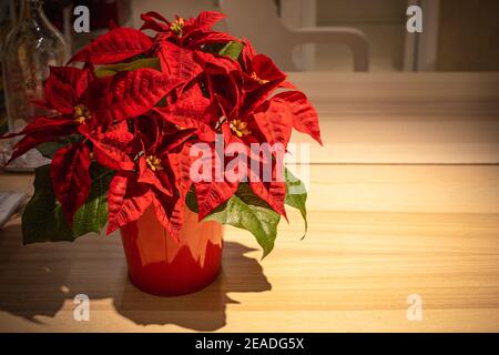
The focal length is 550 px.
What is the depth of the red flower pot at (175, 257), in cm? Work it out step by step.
Edges: (123, 250), (222, 250)
Physical size ≈ 10.9 cm
Apparent size = 222 − 123 = 99 px
Depth = focal length × physical size ÷ apparent size = 550 × 10.9 ÷ 99 = 60.6 cm
